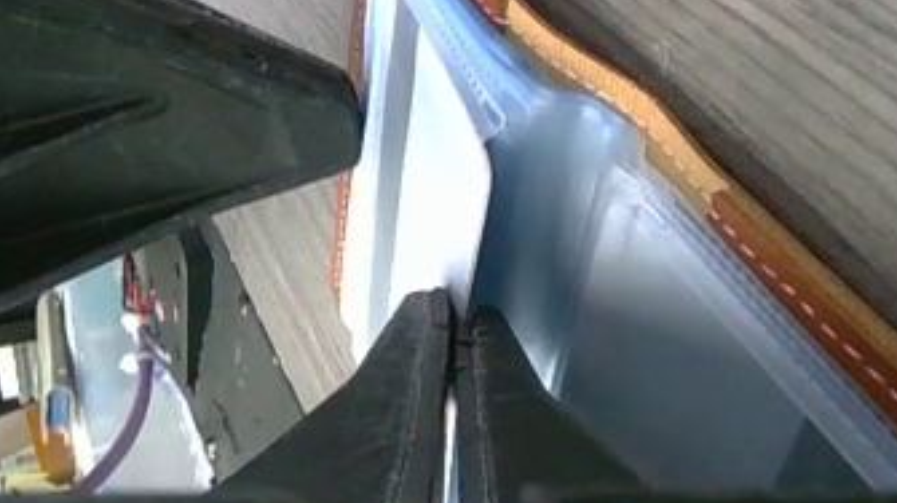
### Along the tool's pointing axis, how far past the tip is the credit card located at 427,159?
2.3cm

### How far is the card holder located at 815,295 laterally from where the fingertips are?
right by 3.6cm

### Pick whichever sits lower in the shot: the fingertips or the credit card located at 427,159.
the fingertips

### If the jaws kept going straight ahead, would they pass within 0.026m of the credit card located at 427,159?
yes

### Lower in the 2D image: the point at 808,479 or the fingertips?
the point at 808,479

